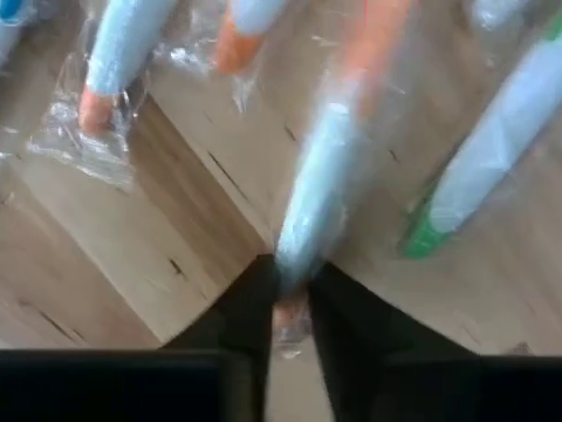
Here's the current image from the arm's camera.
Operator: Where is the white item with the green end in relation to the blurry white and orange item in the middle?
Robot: The white item with the green end is to the right of the blurry white and orange one.
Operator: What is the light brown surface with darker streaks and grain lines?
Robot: It is a wooden surface, such as a tabletop.
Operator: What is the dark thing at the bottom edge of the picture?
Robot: the gripper's fingers
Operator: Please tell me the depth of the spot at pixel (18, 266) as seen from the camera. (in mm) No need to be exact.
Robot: 104 mm
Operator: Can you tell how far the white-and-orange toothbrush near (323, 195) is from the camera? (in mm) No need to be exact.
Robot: 93 mm
